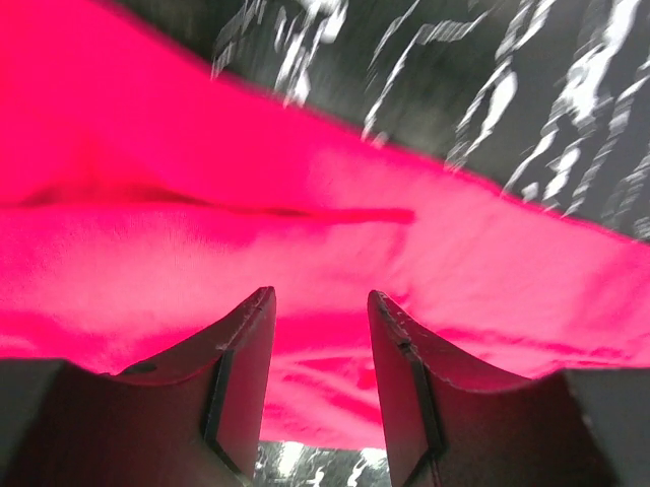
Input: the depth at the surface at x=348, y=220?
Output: 19.7 cm
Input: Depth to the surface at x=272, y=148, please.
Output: 17.1 cm
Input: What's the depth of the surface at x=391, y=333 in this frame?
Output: 10.3 cm
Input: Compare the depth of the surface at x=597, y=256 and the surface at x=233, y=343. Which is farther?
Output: the surface at x=597, y=256
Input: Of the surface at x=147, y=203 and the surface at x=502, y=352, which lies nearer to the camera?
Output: the surface at x=147, y=203
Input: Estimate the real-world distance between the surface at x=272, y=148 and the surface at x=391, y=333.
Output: 10.2 cm
